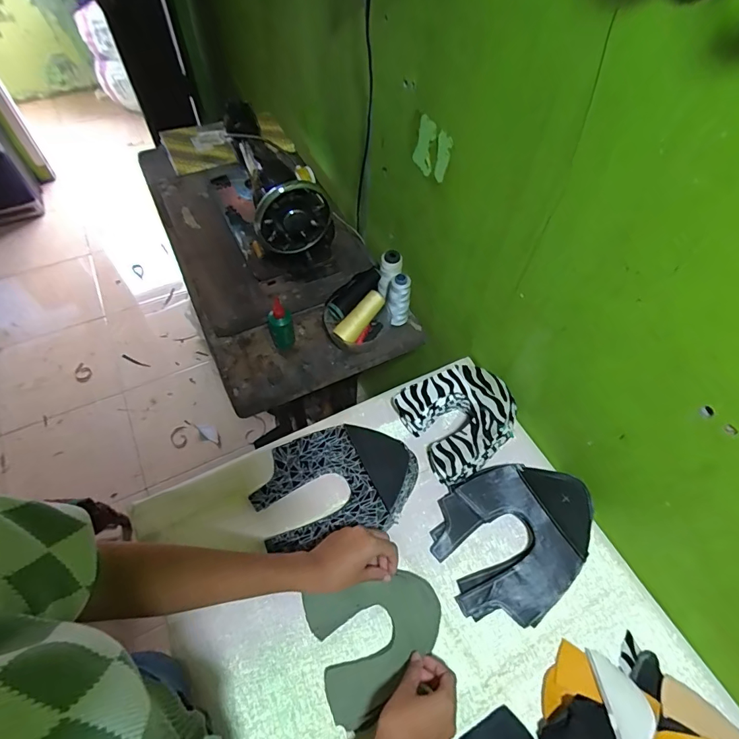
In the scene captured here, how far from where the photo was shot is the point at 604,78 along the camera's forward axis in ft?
1.28

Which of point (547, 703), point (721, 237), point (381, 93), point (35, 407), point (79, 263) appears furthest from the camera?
point (79, 263)

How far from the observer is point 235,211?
0.98m

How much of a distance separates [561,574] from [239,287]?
2.437 ft

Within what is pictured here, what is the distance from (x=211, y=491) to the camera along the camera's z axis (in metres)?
0.64

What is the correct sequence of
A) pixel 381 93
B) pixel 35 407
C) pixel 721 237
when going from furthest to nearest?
pixel 35 407 → pixel 381 93 → pixel 721 237

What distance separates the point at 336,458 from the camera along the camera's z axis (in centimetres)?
64.7

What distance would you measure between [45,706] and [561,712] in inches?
21.91

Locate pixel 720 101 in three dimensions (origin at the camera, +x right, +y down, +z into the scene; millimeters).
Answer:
(263, -201, 319)

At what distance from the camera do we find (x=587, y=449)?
60.6 cm

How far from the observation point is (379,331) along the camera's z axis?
0.81 meters

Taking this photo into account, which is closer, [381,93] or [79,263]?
[381,93]

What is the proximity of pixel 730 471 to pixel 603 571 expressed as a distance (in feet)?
0.84

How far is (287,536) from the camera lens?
2.015 feet

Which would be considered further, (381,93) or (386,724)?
(381,93)

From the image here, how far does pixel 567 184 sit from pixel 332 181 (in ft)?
3.16

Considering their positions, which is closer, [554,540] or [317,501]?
[554,540]

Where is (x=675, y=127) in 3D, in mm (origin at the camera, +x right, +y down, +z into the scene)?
(254, -201, 354)

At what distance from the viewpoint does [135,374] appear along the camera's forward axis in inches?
62.40

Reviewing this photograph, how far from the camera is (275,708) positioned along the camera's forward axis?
518 millimetres

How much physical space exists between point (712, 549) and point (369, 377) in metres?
0.89

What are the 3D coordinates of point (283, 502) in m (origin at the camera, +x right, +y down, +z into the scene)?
(-0.131, 0.202, 0.648)

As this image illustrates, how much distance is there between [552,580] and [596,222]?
456mm
